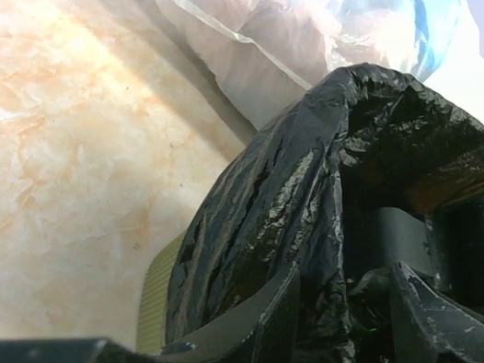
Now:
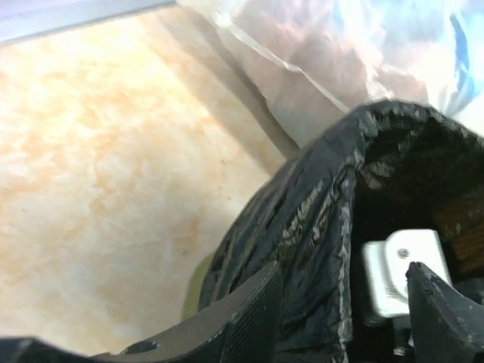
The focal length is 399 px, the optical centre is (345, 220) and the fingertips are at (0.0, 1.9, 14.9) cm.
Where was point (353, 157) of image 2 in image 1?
[340, 125]
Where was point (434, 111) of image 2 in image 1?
[413, 78]
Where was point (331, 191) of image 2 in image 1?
[323, 163]
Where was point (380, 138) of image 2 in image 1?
[358, 109]
